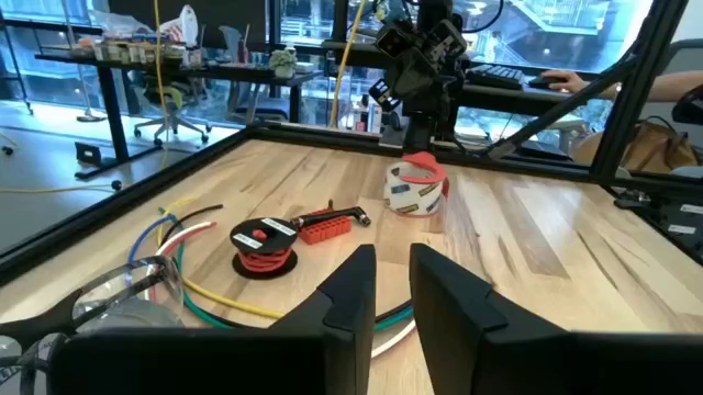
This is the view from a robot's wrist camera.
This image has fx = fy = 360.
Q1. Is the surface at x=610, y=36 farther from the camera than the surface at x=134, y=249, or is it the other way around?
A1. the surface at x=610, y=36

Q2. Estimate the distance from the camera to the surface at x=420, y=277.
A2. 8.8 centimetres

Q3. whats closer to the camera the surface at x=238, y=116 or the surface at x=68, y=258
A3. the surface at x=68, y=258

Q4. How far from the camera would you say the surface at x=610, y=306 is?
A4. 35.7 centimetres

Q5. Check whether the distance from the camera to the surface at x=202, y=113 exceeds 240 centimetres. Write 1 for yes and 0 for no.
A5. 1

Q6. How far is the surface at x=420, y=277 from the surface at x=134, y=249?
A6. 37.5 centimetres

